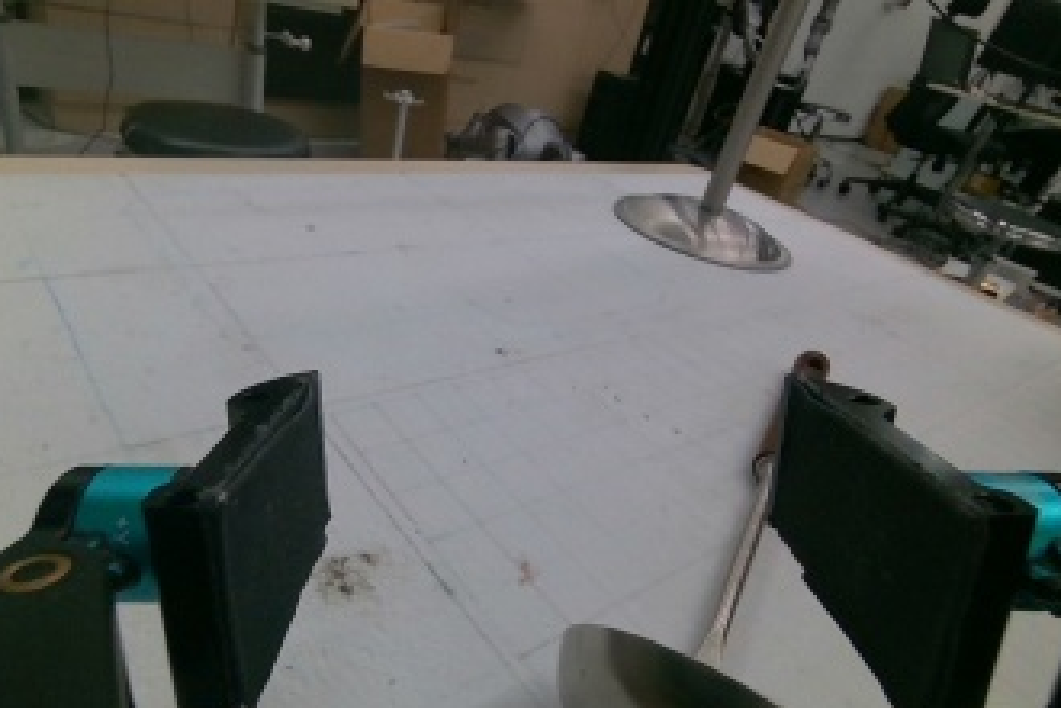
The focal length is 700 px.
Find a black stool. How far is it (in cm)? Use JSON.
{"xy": [178, 130], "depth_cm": 117.7}
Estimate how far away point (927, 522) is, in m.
0.073
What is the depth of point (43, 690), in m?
0.050
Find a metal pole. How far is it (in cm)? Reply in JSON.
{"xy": [773, 49], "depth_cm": 50.4}
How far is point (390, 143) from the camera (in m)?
2.246
